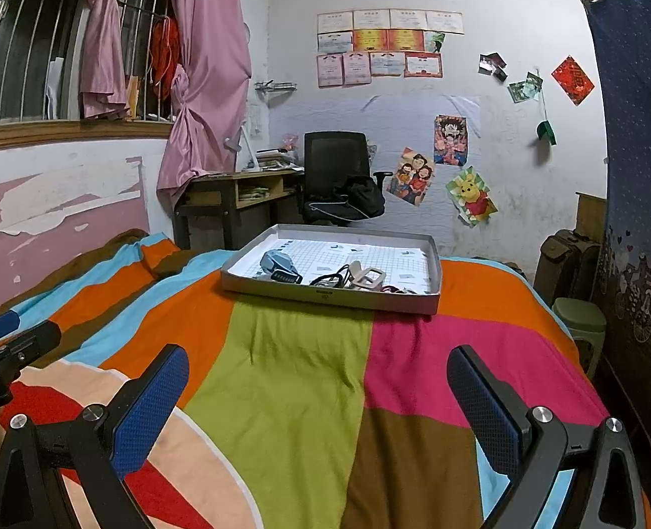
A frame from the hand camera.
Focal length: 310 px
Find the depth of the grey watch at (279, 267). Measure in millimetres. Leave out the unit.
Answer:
480
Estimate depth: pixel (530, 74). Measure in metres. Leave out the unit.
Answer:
1.612
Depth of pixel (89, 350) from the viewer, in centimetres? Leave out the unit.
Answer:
41.4
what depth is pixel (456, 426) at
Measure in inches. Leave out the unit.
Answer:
11.2
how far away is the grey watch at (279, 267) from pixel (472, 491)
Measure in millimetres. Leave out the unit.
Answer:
406
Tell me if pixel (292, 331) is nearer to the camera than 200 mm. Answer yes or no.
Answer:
no
